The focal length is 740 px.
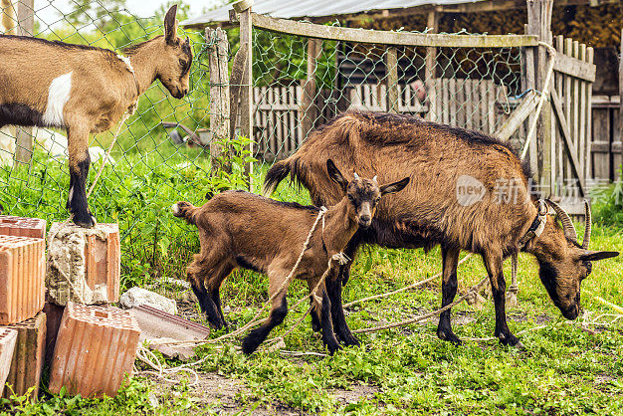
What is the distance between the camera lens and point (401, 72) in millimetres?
14345

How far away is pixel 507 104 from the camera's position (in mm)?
7777

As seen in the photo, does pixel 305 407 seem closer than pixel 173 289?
Yes

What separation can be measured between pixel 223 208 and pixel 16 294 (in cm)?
169

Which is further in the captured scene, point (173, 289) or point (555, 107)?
point (555, 107)

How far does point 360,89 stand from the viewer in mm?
12504

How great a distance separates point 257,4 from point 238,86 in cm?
862

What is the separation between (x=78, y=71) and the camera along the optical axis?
3.99 metres

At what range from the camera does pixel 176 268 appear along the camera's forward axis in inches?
237

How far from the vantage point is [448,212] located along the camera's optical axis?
17.0 ft

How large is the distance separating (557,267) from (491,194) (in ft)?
3.25

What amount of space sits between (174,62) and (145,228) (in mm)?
1724

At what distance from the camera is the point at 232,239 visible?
15.9 feet

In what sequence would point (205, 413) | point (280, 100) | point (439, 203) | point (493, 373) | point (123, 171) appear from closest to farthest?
1. point (205, 413)
2. point (493, 373)
3. point (439, 203)
4. point (123, 171)
5. point (280, 100)

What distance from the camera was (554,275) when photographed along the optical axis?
5763mm

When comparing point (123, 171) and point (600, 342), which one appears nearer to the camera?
point (600, 342)

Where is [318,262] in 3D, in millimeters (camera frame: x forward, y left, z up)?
(4582, -45, -334)

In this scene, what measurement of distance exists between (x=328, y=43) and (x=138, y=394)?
12.5 meters

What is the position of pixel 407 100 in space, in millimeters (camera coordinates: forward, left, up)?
(10396, -1343, 1513)

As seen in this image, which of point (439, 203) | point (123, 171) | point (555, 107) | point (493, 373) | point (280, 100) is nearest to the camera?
point (493, 373)

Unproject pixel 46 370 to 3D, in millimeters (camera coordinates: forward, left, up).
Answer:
(3705, 1341, -823)

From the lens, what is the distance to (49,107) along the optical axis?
3910 millimetres

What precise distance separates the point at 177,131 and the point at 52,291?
13569 millimetres
